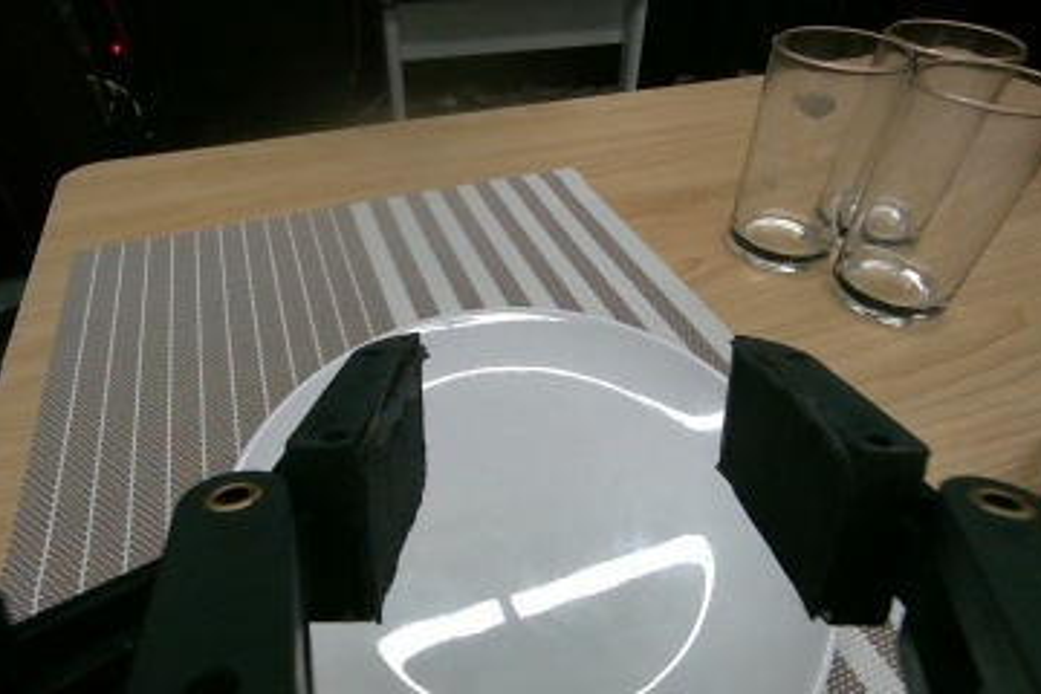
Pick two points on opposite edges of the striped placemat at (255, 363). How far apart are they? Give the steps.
True size ~ 30.4 cm
Opposite edges: (35, 441), (630, 232)
Size in the image = sqrt((630 - 35)**2 + (441 - 232)**2) = 631 px
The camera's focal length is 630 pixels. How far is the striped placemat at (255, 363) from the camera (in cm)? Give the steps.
Depth = focal length * true size / size in the image = 630 * 30.4 / 631 = 30.4 cm
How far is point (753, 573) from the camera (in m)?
0.204
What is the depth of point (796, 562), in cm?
7.5
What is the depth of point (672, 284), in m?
0.333
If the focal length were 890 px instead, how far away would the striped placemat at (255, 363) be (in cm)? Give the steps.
Depth = focal length * true size / size in the image = 890 * 30.4 / 631 = 42.9 cm
